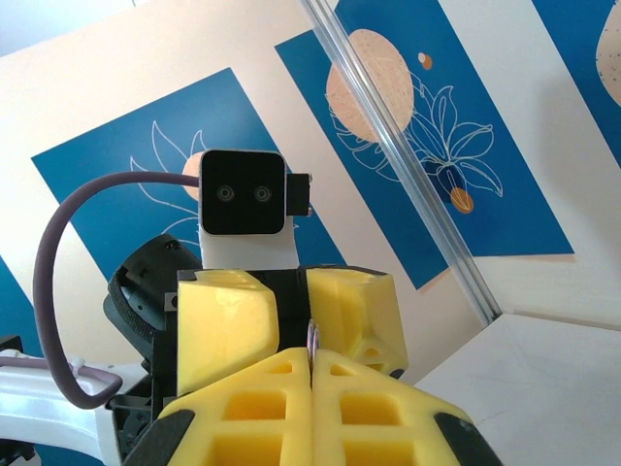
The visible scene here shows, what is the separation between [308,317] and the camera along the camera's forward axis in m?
0.18

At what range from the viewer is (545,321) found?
70.7 centimetres

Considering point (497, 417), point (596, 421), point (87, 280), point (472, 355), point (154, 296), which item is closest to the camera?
point (154, 296)

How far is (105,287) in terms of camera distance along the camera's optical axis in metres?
0.69

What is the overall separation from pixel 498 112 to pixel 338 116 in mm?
342

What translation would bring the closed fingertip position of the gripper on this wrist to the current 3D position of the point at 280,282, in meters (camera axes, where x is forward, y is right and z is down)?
(0.086, -0.014, -0.011)

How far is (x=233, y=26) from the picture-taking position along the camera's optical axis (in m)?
0.80

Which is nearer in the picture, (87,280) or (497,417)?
(497,417)

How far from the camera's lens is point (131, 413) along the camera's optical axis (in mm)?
253

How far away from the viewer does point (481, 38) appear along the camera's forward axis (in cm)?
55.0

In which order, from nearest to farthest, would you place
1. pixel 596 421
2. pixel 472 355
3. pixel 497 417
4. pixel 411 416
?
pixel 411 416, pixel 596 421, pixel 497 417, pixel 472 355

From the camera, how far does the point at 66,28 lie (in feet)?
2.36

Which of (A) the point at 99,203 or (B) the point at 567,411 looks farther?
(A) the point at 99,203

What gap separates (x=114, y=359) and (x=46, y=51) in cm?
58.7

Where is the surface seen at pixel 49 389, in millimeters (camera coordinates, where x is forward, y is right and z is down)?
(288, -197, 119)

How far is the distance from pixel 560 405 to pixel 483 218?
0.35m

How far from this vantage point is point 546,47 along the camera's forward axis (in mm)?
480

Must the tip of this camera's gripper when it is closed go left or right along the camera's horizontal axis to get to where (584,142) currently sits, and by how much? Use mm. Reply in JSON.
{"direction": "right", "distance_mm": 364}

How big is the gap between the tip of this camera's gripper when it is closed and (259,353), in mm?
14

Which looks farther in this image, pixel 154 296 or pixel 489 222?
pixel 489 222

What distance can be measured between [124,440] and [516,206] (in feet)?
2.16

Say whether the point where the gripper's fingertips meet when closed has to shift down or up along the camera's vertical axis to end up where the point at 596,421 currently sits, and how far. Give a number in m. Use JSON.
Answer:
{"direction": "down", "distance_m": 0.198}

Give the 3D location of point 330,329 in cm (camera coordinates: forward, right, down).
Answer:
(13.7, 0.8, 3.5)

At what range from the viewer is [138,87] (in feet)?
2.43

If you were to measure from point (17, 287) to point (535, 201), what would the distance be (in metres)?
0.89

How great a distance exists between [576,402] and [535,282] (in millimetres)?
258

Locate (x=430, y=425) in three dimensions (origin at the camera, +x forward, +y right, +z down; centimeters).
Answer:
(6.0, 1.9, 3.0)
